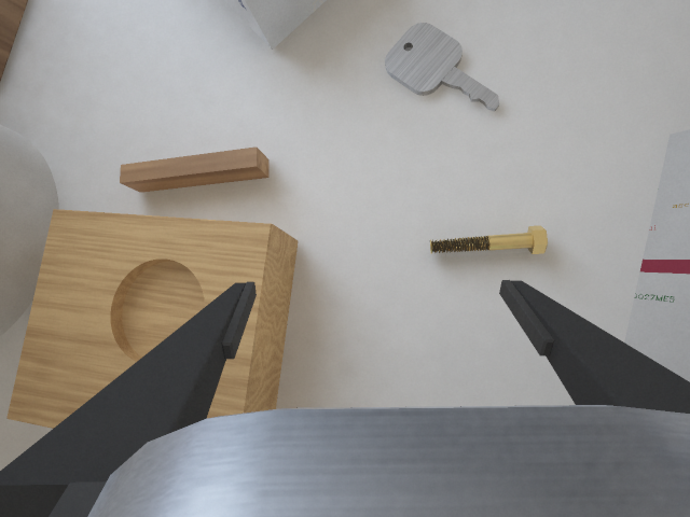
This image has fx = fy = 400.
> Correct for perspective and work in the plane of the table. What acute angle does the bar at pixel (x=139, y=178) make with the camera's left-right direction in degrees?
2
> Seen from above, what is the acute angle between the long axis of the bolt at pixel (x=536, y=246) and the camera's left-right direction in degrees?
2
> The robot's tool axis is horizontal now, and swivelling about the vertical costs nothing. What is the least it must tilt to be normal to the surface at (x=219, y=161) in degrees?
90
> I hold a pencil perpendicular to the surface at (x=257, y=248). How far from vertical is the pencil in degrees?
0
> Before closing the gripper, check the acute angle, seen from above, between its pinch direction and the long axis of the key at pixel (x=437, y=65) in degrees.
43
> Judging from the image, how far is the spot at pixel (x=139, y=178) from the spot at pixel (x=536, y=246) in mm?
168
